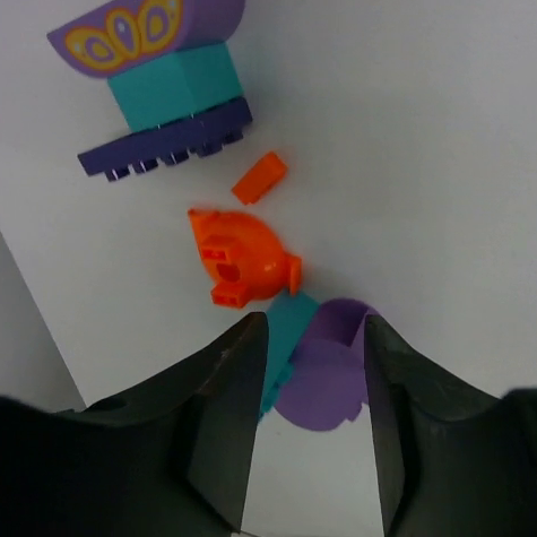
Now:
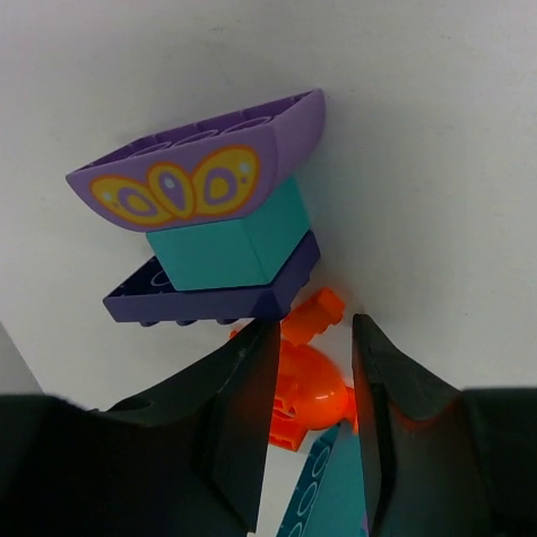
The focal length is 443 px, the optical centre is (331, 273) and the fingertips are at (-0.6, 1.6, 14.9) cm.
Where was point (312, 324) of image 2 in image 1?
[256, 183]
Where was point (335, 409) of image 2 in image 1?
[276, 274]
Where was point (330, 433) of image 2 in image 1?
[276, 302]
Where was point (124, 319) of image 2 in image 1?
[94, 171]
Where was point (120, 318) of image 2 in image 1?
[91, 170]
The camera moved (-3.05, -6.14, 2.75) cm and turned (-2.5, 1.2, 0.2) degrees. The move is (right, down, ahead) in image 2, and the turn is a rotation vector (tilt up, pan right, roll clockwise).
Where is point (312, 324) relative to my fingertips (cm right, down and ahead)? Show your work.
Match in image 1: (256, 183)
Lens distortion: small
Without the rotation = (256, 183) rotated by (2.5, -1.2, -0.2) degrees = (245, 163)
Shift in y = 163 − 324 = -161 px
Pixels from centre = 163 − 273 = -110 px
Depth = (focal length × move down − pixels from centre × move ahead) ÷ shift = (443 × (-6.14) − (-110) × 2.75) ÷ (-161) = (-2720.02 − (-302.5)) ÷ (-161) = -2417.52 ÷ (-161) = 15.0 cm
Right of the camera = (x − centre x) × depth ÷ focal length = (312 − 331) × 15.0 ÷ 443 = -0.6 cm
Down from the camera = (y − centre y) × depth ÷ focal length = (324 − 273) × 15.0 ÷ 443 = 1.7 cm
From the fingertips = (right, down, depth) − fingertips = (-0.6, 1.7, 15.0) − (-0.6, 1.6, 14.9) = (0.0, 0.1, 0.1) cm
Is that point where the fingertips would close? yes
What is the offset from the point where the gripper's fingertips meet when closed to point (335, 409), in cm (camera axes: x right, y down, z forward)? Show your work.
Match in image 1: (276, 274)
Lens distortion: small
Without the rotation = (276, 274) rotated by (2.5, -1.2, -0.2) degrees = (266, 255)
Shift in y = 255 − 409 = -154 px
Pixels from centre = 255 − 273 = -18 px
Depth = (focal length × move down − pixels from centre × move ahead) ÷ shift = (443 × (-6.14) − (-18) × 2.75) ÷ (-154) = (-2720.02 − (-49.5)) ÷ (-154) = -2670.52 ÷ (-154) = 17.3 cm
Right of the camera = (x − centre x) × depth ÷ focal length = (335 − 331) × 17.3 ÷ 443 = 0.2 cm
Down from the camera = (y − centre y) × depth ÷ focal length = (409 − 273) × 17.3 ÷ 443 = 5.3 cm
From the fingertips = (right, down, depth) − fingertips = (0.2, 5.3, 17.3) − (-0.6, 1.6, 14.9) = (0.8, 3.7, 2.4) cm
Is that point where the fingertips would close? no
